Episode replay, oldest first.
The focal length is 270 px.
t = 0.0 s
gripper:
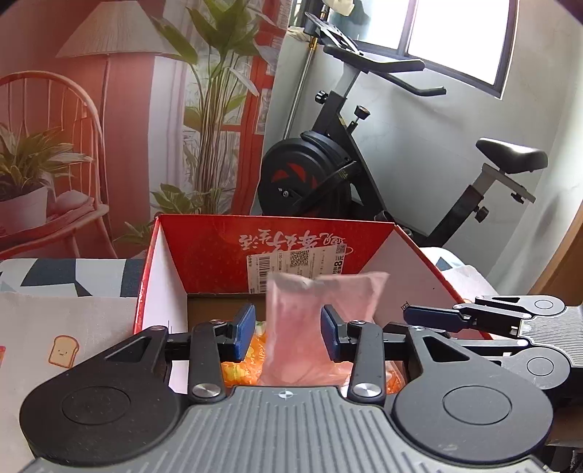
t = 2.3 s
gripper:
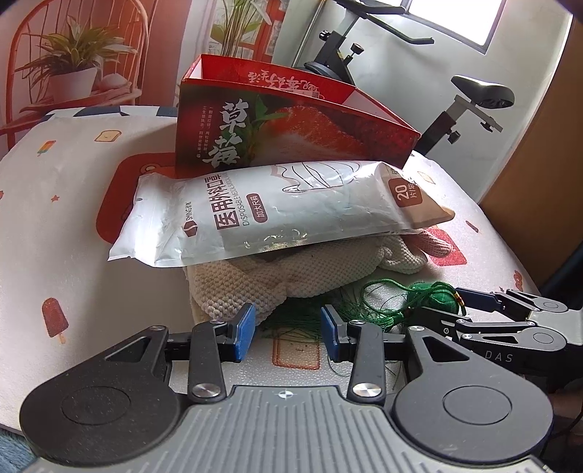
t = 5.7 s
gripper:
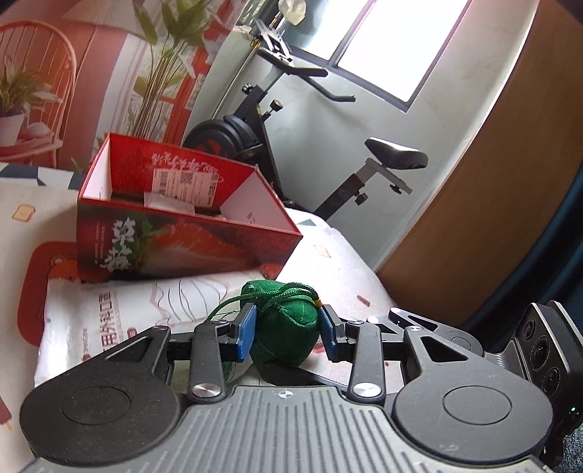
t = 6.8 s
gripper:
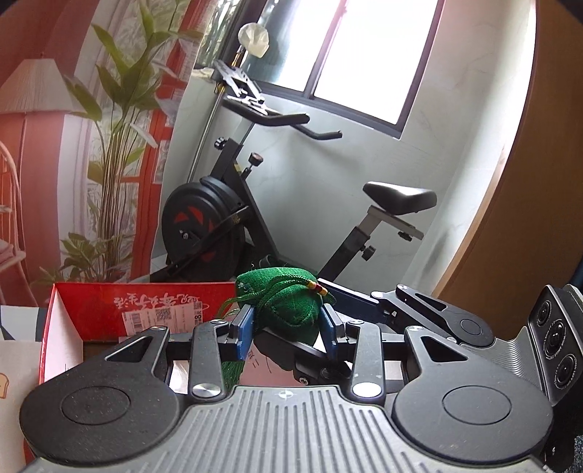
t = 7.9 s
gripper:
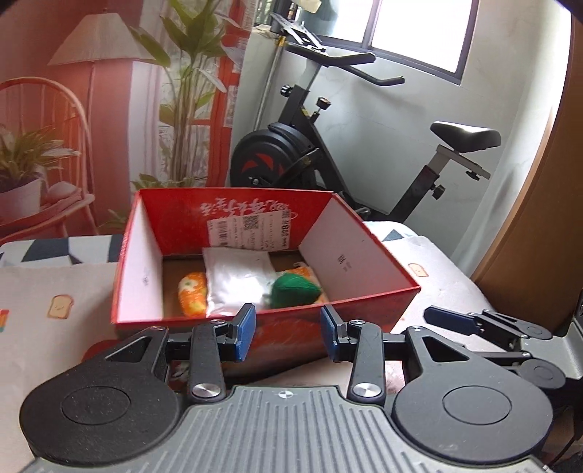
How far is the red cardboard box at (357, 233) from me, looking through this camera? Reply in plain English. The red cardboard box at (357, 233) lies at roughly 0.38m from the camera.
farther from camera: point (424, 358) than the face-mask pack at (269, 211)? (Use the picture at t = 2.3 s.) No.
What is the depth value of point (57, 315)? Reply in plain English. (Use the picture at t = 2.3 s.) The distance from the camera to point (57, 315) comes out to 0.16m.
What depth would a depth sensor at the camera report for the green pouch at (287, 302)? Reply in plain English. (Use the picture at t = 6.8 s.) The depth of the green pouch at (287, 302) is 0.15m.
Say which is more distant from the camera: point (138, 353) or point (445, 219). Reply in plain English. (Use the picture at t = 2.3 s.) Depth comparison of point (138, 353) and point (445, 219): the farther is point (445, 219).
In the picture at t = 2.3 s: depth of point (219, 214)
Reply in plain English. The estimated depth of point (219, 214) from the camera is 0.18m.
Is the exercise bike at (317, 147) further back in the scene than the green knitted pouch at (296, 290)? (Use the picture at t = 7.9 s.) Yes.
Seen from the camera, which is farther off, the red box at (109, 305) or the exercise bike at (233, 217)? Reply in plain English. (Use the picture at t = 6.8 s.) Comparing the red box at (109, 305) with the exercise bike at (233, 217), the object at greater depth is the exercise bike.
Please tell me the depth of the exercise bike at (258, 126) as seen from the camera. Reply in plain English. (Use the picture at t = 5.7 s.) The exercise bike at (258, 126) appears at a camera distance of 1.10m.
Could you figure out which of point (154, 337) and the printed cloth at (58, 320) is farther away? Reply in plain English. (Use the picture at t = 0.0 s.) Of the two, point (154, 337) and the printed cloth at (58, 320), the farther is the printed cloth at (58, 320).
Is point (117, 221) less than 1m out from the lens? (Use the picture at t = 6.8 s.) Yes.
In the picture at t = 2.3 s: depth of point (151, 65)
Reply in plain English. In camera coordinates, point (151, 65) has a depth of 0.60m.
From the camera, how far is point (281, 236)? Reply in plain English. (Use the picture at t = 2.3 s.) By my estimate, point (281, 236) is 0.19m from the camera.
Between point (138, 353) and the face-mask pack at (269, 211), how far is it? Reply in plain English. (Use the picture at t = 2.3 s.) The distance from the face-mask pack at (269, 211) to point (138, 353) is 0.13m.
